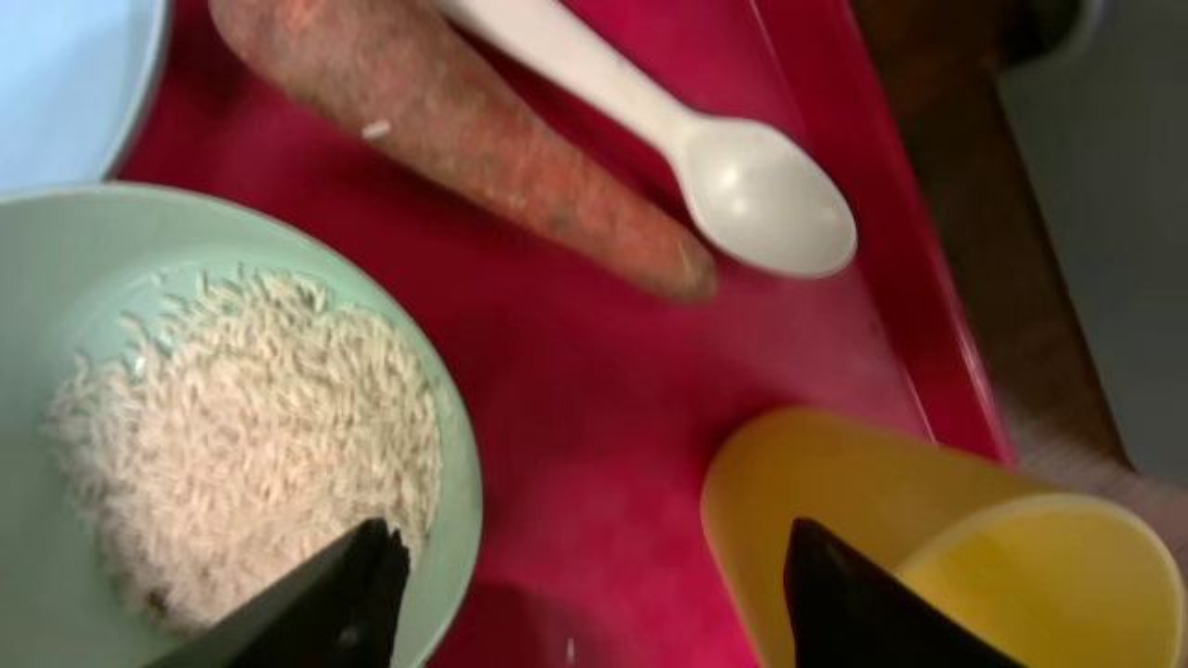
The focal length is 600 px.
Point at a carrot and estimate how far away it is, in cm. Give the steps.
Position in the image: (464, 134)
Edge pixels: (440, 184), (500, 78)
Span in the image = √((500 - 440)² + (184 - 78)²) = 122 px
True span ≈ 2.6 cm
Distance from the camera = focal length × true span / span in the image = 600 × 2.6 / 122 = 12.8 cm
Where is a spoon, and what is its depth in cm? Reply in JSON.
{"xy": [747, 179], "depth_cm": 15.5}
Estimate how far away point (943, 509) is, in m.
0.104
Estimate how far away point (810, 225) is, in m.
0.160
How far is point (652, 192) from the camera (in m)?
0.161
